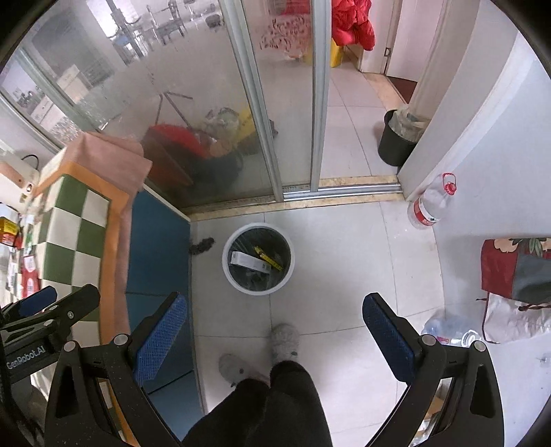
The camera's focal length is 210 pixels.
Report the point-to-point distance between the spot at (316, 257) and the spot at (356, 335). Answer in centimetres.
=> 41.1 cm
Please tell me the depth of the spot at (316, 257) as seen from the camera. Answer in centimetres.
=> 94.2 cm
I want to know how far the spot at (338, 88) is from the camera. Answer in centimetres.
=> 127.7 cm
What's the camera depth reading for the spot at (356, 335) (centimetres)?
=> 81.2 cm
Compute the depth of the spot at (371, 116) in camera coordinates. Answer in centimetres.
=> 116.4 cm
